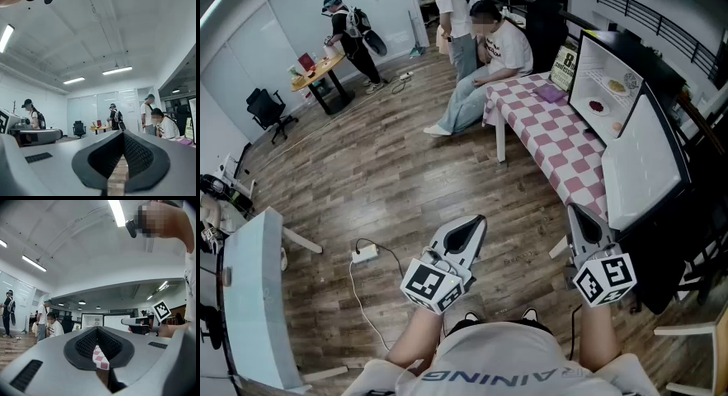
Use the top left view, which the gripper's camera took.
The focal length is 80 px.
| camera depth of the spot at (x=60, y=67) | 174.7 inches |
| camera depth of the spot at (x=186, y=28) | 23.6 inches |
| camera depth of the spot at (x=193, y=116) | 14.9 inches |
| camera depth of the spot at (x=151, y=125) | 53.4 inches |
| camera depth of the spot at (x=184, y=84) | 130.8 inches |
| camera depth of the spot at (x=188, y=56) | 33.8 inches |
